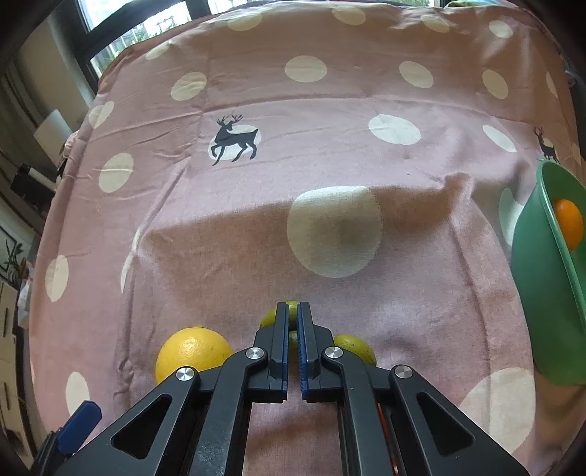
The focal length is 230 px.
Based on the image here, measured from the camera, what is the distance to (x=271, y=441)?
0.10m

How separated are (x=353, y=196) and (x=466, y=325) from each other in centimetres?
11.7

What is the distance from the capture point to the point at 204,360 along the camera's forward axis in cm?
10.0

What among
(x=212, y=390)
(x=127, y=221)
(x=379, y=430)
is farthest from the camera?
(x=127, y=221)

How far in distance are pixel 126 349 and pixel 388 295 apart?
19.1 cm

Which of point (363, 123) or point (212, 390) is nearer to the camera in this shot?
point (212, 390)

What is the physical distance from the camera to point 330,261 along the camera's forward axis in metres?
0.15

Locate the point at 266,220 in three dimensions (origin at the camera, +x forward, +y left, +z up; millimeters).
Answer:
(157, 18, 21)

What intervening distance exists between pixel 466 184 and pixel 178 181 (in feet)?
0.94

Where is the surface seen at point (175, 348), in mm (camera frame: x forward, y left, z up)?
(101, 62, -52)

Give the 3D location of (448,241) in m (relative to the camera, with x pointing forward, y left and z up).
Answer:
(0.133, -0.112, 0.006)

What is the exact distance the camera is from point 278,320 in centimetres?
10.1

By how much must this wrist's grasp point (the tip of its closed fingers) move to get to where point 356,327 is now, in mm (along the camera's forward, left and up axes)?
(5, -41, -13)

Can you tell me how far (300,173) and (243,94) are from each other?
0.20m

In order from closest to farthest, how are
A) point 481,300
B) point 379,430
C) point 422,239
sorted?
point 379,430 < point 481,300 < point 422,239

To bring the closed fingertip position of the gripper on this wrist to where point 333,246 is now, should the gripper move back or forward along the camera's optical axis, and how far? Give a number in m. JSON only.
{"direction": "forward", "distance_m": 0.023}

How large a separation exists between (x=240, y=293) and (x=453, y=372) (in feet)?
0.51

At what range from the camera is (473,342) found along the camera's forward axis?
9.8cm

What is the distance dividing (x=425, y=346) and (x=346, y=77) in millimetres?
370

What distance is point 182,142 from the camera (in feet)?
0.87

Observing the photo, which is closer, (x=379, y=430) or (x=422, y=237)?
(x=379, y=430)

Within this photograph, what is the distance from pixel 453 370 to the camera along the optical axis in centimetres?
9.9

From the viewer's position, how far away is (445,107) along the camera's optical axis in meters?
0.24

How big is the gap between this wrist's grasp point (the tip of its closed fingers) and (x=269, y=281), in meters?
0.03

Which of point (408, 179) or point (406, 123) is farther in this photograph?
point (406, 123)

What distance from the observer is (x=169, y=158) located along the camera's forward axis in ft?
0.85

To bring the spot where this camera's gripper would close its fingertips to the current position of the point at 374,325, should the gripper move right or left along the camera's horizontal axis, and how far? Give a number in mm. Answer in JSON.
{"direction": "right", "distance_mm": 52}
